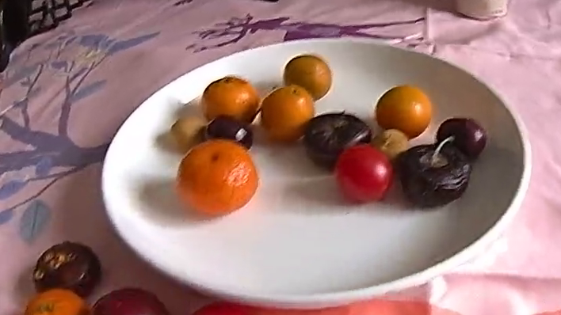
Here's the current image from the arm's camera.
The big white plate at pixel (486, 197) is where the red tomato at pixel (363, 173) has to end up. Which way does it move, left or right?
Right
Does the width of the red tomato at pixel (363, 173) fall short of 2.8 in?
Yes
